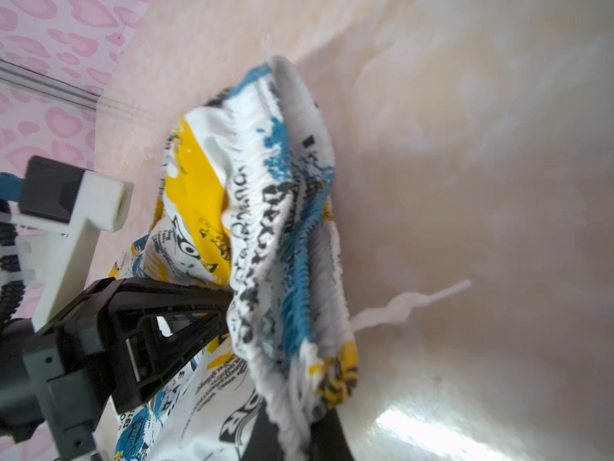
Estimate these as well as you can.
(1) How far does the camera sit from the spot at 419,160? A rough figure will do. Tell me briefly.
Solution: 5 inches, roughly.
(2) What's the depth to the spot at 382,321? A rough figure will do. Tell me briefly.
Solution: Close to 5 inches.
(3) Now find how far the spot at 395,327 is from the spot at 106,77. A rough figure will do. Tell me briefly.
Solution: 30 inches or so.
